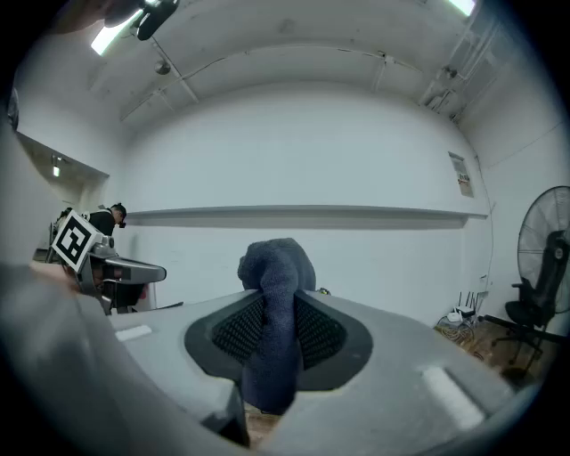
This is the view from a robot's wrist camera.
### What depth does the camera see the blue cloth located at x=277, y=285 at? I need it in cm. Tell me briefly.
The distance between the lens and the blue cloth located at x=277, y=285 is 9.7 centimetres.

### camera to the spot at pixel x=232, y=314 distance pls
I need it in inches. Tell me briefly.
The camera sees the spot at pixel x=232, y=314 at a depth of 2.5 inches.

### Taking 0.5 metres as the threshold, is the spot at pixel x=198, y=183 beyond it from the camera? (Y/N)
Y

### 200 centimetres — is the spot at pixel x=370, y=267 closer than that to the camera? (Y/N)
Y

